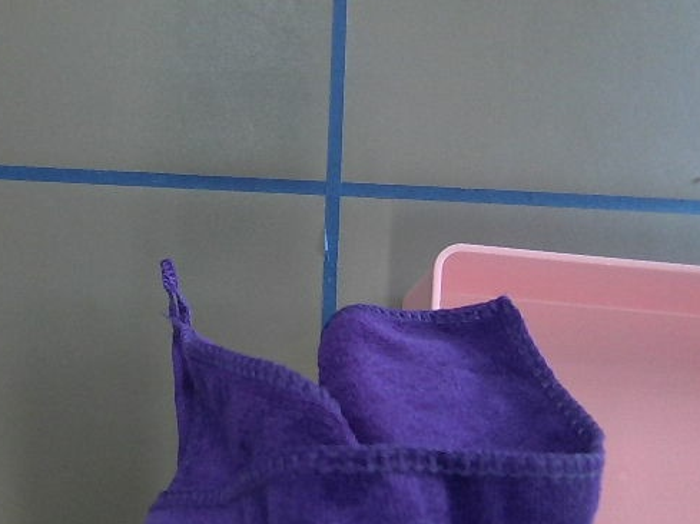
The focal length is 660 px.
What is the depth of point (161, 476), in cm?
43.0
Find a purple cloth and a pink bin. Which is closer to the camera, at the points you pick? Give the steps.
Purple cloth: at (370, 498), depth ≈ 15.9 cm
Pink bin: at (656, 441), depth ≈ 44.3 cm
Compare the depths: 15.9 < 44.3
Closer to the camera: purple cloth
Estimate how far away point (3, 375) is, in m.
0.436
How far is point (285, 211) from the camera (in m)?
0.457
